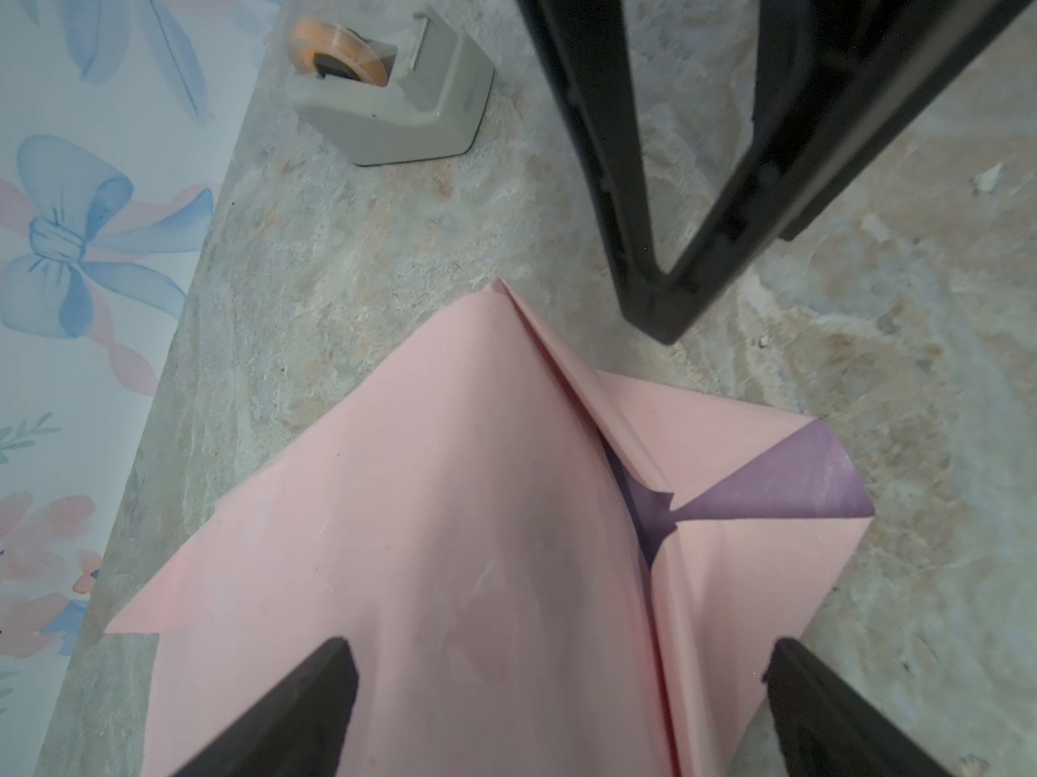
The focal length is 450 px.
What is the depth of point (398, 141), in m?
0.249
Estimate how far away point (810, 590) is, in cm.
13.3
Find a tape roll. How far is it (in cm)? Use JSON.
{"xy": [326, 49], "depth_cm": 23.0}
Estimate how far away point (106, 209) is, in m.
0.368
